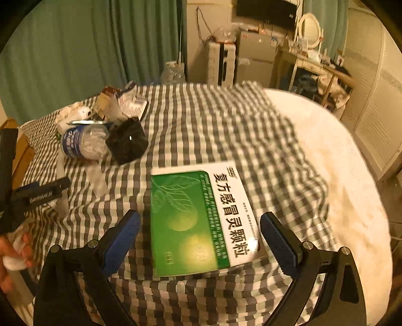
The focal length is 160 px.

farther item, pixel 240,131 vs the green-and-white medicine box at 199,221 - pixel 240,131
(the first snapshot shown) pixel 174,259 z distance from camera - 3 in
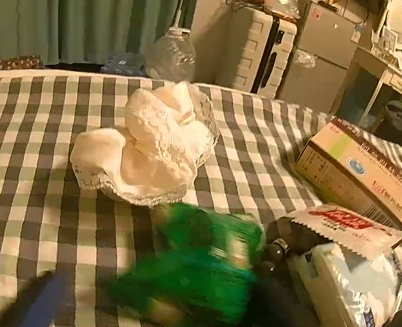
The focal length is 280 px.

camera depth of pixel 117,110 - 7 in
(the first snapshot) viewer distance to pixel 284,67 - 53 in
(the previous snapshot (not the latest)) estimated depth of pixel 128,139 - 8 in
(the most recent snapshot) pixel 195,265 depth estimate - 4 in
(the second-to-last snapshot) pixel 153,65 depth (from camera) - 62 in
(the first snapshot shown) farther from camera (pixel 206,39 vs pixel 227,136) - pixel 206,39
